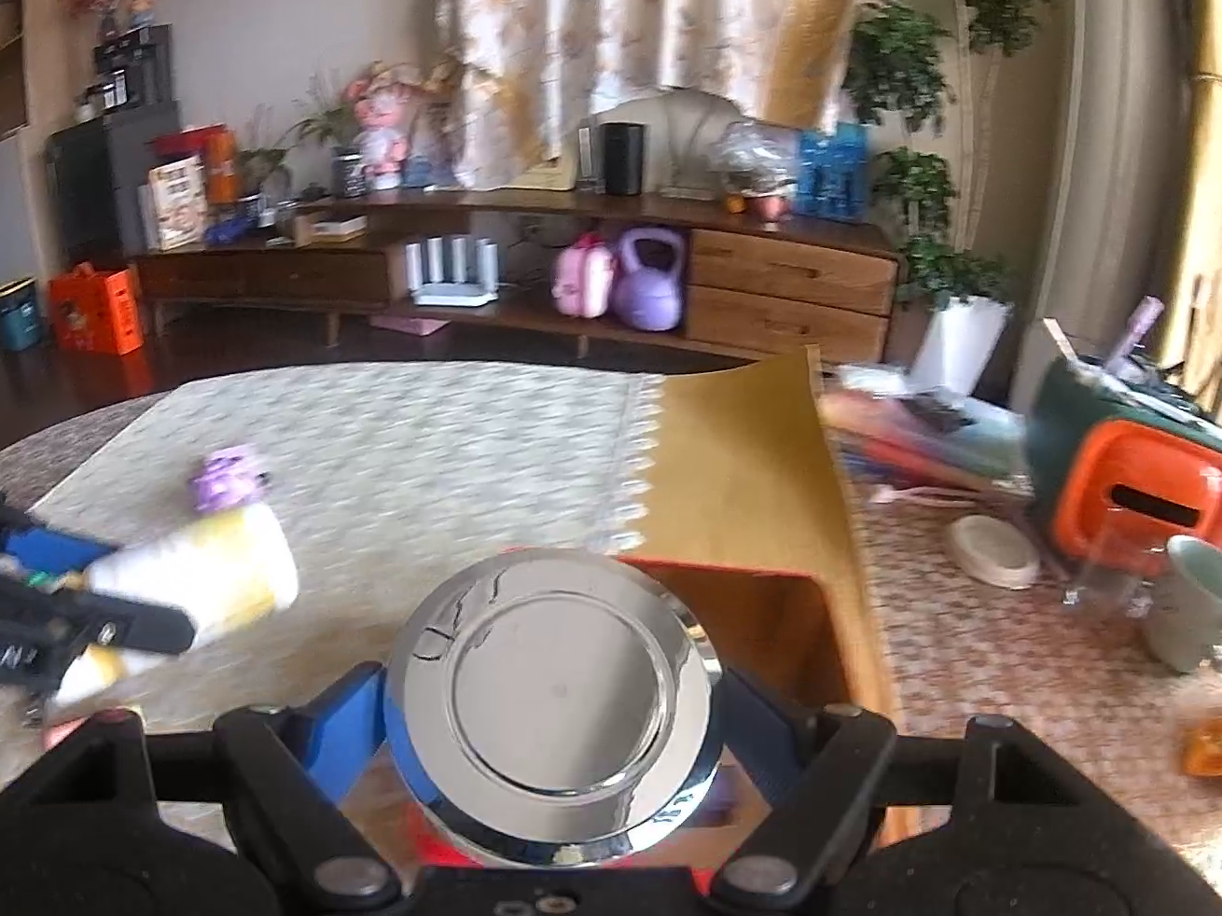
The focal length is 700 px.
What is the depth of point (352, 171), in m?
1.868
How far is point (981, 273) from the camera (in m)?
1.406
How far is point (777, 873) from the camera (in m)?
0.056
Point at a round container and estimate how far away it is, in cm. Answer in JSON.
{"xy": [549, 695], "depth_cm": 12.0}
